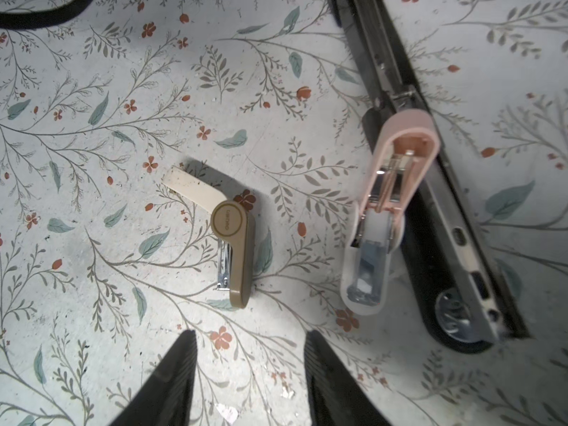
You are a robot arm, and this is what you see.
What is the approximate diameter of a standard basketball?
A standard basketball is approximately 24 centimetres in diameter.
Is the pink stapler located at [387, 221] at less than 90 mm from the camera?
No
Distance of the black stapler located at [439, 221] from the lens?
144 mm
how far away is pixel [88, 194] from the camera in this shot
197 mm
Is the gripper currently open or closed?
The gripper is open, as there is a clear gap between its two fingers.
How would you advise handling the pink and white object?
It should be gripped gently by the sides of its body, keeping clear of the exposed metal parts.
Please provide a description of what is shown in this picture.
The picture shows a beige stapler, a pink and white stapler and a long black and silver stapler lying on a surface with a floral pattern, with two dark gripper fingers at the bottom edge.
